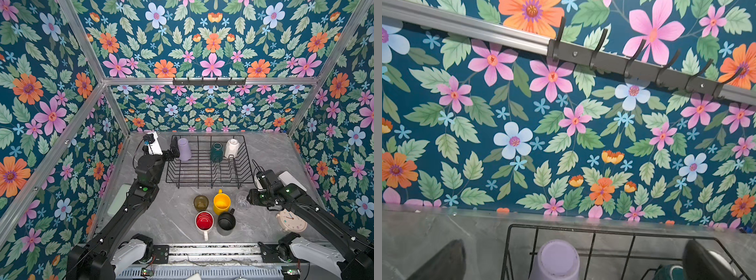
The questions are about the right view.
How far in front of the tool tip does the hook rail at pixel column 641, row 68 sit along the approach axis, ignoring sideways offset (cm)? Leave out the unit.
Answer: 38.9
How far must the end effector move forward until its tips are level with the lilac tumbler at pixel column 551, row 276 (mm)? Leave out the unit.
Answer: 113
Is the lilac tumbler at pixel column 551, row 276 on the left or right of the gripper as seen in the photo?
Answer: left
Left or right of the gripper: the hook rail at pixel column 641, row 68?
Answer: right
